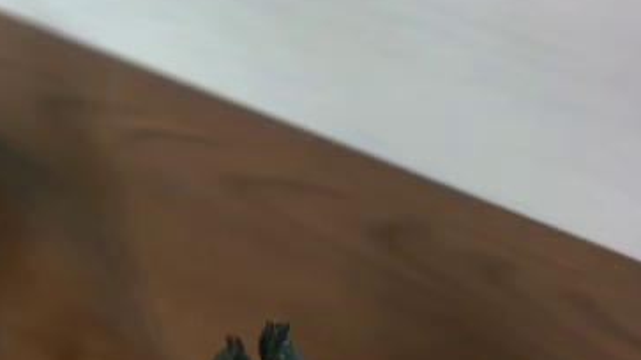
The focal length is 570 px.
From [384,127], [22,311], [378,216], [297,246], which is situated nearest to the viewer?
[22,311]

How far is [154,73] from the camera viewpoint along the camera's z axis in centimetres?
58.5

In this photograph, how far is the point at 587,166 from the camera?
0.506 meters

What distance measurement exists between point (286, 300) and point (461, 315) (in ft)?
0.441

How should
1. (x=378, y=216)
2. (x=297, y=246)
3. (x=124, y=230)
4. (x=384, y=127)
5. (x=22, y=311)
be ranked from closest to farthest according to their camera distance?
(x=22, y=311) → (x=124, y=230) → (x=297, y=246) → (x=378, y=216) → (x=384, y=127)

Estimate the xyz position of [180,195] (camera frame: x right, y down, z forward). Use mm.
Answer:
(-118, 13, 472)

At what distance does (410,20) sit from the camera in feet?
1.562

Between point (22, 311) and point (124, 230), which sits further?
point (124, 230)

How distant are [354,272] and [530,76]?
0.207 meters

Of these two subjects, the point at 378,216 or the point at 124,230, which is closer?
the point at 124,230

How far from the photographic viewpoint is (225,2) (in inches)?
20.39

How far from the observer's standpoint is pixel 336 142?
569mm

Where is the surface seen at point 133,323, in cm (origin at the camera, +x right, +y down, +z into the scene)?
(-12.9, 9.9, 37.8)

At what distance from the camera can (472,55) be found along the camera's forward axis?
1.571 feet

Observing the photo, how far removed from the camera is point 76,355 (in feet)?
1.154

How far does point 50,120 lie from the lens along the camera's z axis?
50.0cm

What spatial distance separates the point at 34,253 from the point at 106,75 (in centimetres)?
23.5

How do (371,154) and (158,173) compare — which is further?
(371,154)

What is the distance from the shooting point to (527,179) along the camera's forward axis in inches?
20.89

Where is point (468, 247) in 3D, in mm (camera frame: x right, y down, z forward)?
(123, 58, 504)

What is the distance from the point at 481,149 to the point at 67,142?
1.201 feet

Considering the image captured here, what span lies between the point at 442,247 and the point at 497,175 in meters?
0.093

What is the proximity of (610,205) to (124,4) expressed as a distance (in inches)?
19.00
